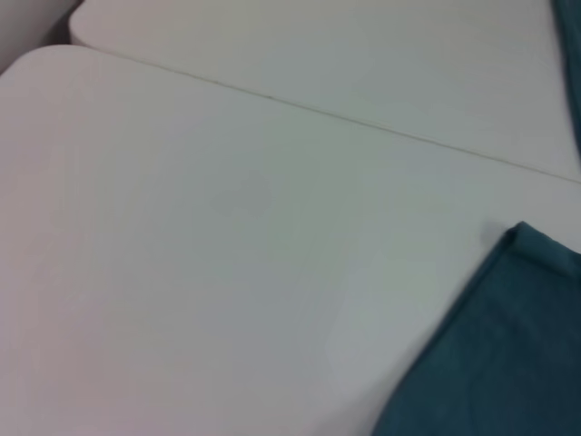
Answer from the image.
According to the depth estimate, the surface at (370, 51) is 38 cm from the camera.
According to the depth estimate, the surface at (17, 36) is 34 cm from the camera.
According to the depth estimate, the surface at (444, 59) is 39 cm from the camera.
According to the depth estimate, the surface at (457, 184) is 30 cm from the camera.
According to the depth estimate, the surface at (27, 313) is 21 cm from the camera.
